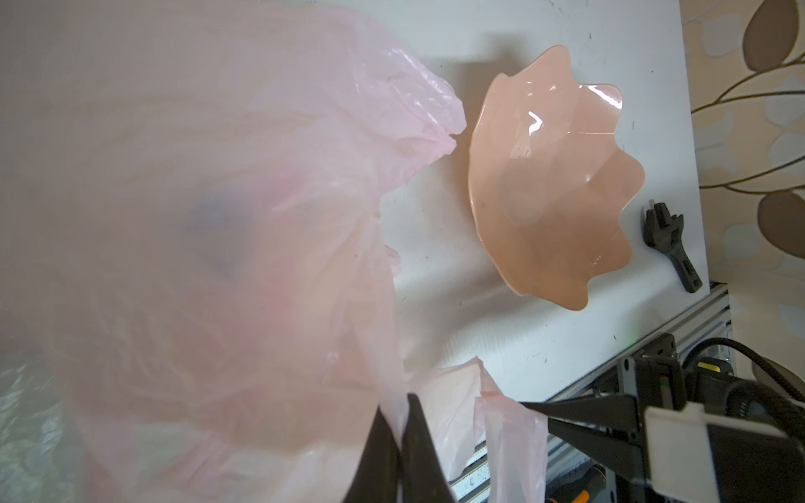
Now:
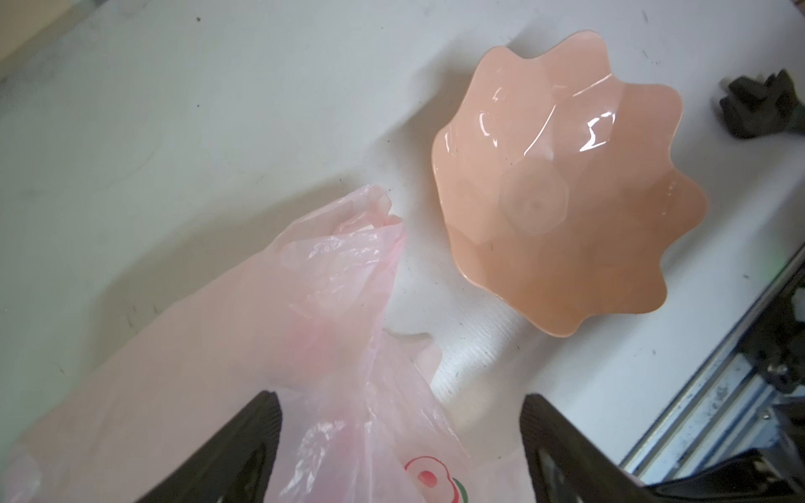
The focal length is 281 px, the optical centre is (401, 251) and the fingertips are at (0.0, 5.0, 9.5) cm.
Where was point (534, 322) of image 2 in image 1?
[500, 272]
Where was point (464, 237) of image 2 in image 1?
[470, 180]
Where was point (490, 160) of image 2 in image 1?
[510, 139]
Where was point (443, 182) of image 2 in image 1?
[481, 121]
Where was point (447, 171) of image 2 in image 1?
[486, 116]
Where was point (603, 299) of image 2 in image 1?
[542, 289]
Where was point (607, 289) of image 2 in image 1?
[547, 283]
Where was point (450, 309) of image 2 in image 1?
[423, 241]
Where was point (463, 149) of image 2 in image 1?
[499, 111]
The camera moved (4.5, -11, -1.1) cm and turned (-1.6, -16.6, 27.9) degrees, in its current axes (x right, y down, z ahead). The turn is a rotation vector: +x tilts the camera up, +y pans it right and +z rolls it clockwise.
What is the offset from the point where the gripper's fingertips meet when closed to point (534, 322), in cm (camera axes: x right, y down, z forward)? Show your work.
Same point in image 1: (500, 272)
Lens distortion: small
Corrected for the turn = (500, 272) rotated by (1.6, 16.6, -27.9) degrees = (598, 189)
Shift in y = 189 - 322 = -133 px
Pixels from centre = 189 - 251 = -62 px
Depth = (focal length · move down - pixels from centre · move ahead) / shift = (281 · (-11) - (-62) · (-1.1)) / (-133) = (-3091 - 68.2) / (-133) = -3159.2 / (-133) = 23.8 cm
Right of the camera ≈ 11.2 cm
Down from the camera ≈ 5.7 cm
Offset = (right, down, depth) - fingertips = (11.2, 5.7, 23.8) - (0.0, 5.0, 9.5) = (11.2, 0.7, 14.3) cm
Between the fingers? no
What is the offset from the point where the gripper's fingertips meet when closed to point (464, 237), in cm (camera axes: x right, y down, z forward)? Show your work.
Same point in image 1: (470, 180)
Lens distortion: small
Corrected for the turn = (470, 180) rotated by (1.6, 16.6, -27.9) degrees = (513, 117)
Shift in y = 117 - 237 = -120 px
Pixels from centre = 117 - 251 = -134 px
Depth = (focal length · move down - pixels from centre · move ahead) / shift = (281 · (-11) - (-134) · (-1.1)) / (-120) = (-3091 - 147.4) / (-120) = -3238.4 / (-120) = 27.0 cm
Right of the camera ≈ 6.0 cm
Down from the camera ≈ -1.2 cm
Offset = (right, down, depth) - fingertips = (6.0, -1.2, 27.0) - (0.0, 5.0, 9.5) = (6.0, -6.2, 17.5) cm
Between the fingers? no
